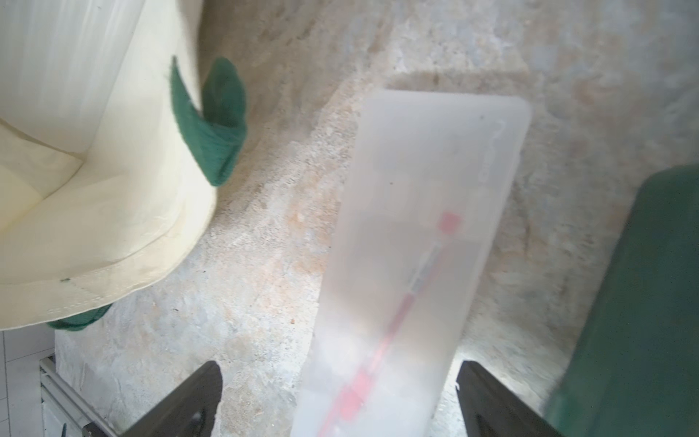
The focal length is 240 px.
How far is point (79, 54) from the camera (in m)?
0.216
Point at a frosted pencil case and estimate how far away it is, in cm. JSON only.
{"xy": [416, 242], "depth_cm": 13.0}
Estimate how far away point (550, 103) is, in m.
0.104
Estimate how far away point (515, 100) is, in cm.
10.9
